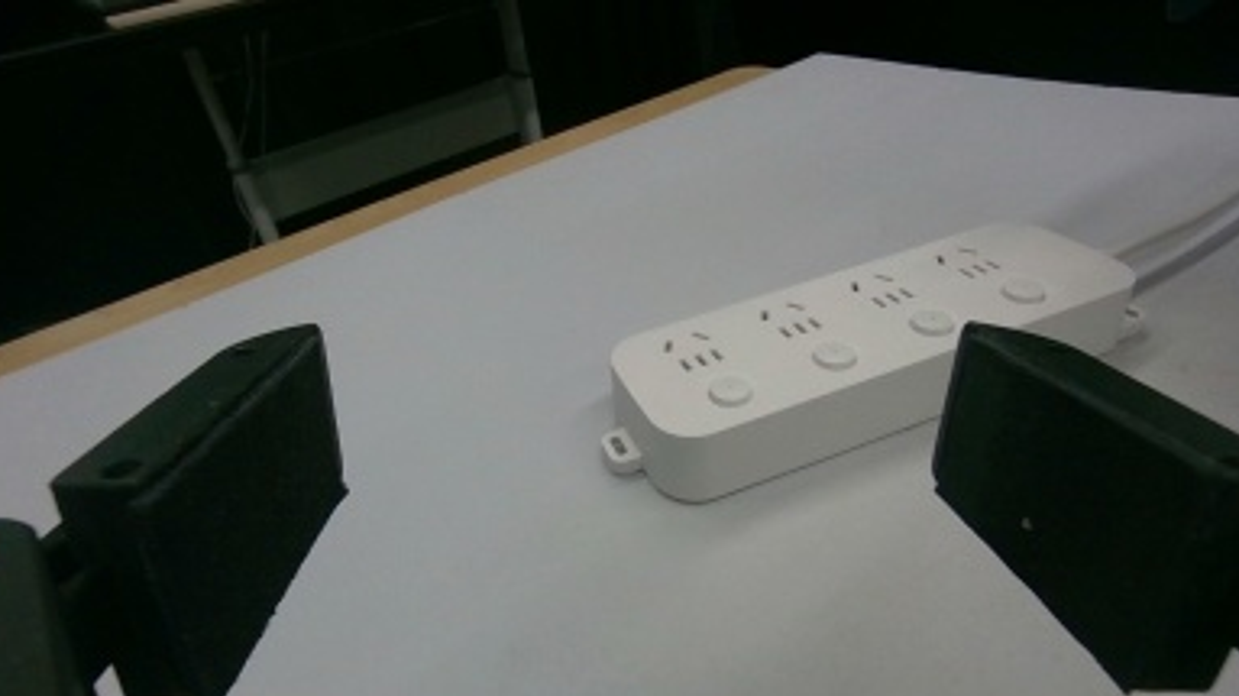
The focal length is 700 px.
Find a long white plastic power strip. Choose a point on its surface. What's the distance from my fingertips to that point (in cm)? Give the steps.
Where the fingertips would meet: at (620, 358), depth ≈ 10.8 cm
Long white plastic power strip: at (768, 383), depth ≈ 25.2 cm
Ahead = object depth - fingertip depth = 25.2 - 10.8 = 14.4 cm
Right of the fingertips ≈ 5.9 cm
Down from the fingertips ≈ 0.3 cm
Distance = √(ahead² + right² + down²) = √(14.4² + 5.9² + 0.3²) = 15.6 cm
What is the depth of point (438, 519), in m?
0.266
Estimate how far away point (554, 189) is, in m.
0.520
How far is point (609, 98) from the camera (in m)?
1.843
